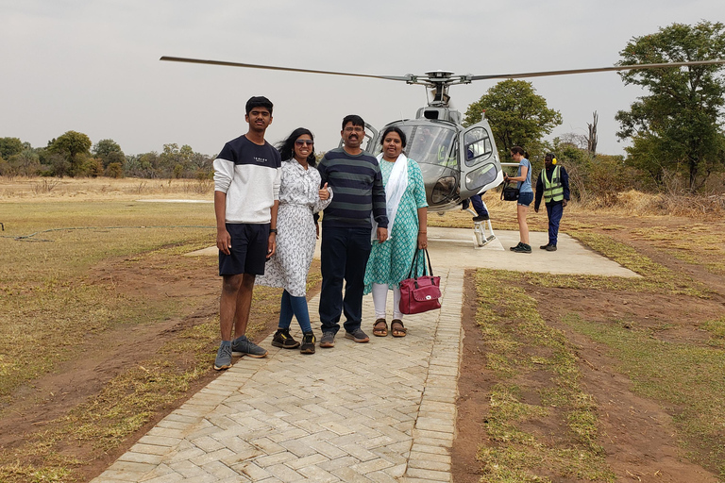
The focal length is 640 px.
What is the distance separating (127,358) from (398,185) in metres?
2.75

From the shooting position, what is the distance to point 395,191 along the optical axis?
5773 mm

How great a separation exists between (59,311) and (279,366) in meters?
3.26

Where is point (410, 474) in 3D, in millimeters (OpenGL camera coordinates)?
(234, -1148, -3129)

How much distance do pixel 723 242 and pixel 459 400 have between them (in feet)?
39.1

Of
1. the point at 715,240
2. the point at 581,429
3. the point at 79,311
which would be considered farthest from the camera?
the point at 715,240

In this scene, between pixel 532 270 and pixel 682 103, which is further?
pixel 682 103

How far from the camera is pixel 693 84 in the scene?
98.8 feet

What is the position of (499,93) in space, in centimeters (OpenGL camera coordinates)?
(1053, 1133, -4881)

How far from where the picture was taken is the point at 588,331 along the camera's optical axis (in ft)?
21.2

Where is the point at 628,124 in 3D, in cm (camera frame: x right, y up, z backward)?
(1620, 716, -3881)

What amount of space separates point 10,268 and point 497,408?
26.9 ft

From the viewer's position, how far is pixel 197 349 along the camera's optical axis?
5.39m

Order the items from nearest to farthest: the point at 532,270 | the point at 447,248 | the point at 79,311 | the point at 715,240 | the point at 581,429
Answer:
the point at 581,429 → the point at 79,311 → the point at 532,270 → the point at 447,248 → the point at 715,240

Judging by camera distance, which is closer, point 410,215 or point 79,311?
point 410,215

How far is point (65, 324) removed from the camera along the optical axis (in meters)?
6.31

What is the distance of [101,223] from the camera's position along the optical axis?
58.7ft

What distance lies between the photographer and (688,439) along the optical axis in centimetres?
389

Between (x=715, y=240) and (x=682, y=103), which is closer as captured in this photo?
(x=715, y=240)

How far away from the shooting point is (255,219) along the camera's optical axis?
191 inches

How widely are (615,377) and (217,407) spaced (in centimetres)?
308

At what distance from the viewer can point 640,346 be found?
5.92 meters

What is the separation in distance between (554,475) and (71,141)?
68.2 metres
